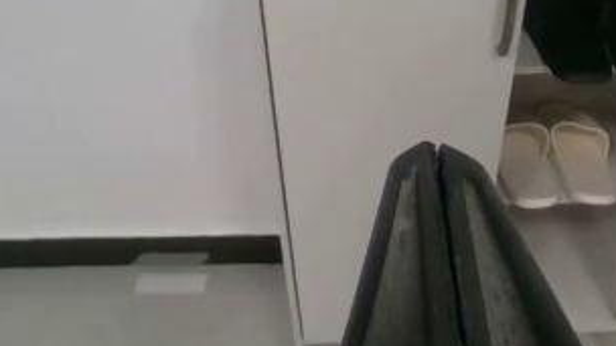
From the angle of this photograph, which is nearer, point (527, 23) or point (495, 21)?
point (495, 21)

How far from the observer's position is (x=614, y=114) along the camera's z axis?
1.108 meters

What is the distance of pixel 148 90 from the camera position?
114.6 cm

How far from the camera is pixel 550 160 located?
3.349ft

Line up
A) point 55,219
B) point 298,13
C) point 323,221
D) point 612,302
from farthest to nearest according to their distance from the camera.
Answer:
point 55,219, point 612,302, point 323,221, point 298,13

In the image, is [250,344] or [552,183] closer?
[552,183]

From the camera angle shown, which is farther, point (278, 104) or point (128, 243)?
point (128, 243)

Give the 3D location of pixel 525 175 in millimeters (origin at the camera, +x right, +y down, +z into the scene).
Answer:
(339, 3, 995)

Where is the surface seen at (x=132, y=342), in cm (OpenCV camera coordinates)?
(-32.8, 32.4, 128.2)

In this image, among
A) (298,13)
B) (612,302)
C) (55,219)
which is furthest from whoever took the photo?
(55,219)

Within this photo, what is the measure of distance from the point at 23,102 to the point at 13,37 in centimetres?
12.7

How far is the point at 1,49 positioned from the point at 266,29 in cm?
61.8

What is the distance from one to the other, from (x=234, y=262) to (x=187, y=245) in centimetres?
10.2

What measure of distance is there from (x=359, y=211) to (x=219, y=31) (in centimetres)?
39.9

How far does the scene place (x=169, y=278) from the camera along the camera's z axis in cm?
139.5

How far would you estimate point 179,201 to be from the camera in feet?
4.324

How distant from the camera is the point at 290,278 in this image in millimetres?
934

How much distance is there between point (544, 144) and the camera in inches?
40.66

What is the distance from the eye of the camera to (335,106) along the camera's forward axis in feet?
2.474

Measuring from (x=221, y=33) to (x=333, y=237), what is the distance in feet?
1.290

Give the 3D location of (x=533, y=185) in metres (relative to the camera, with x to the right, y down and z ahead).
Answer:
(0.347, 0.019, 0.979)

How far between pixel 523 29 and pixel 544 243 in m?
0.484

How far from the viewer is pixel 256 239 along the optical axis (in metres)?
1.373
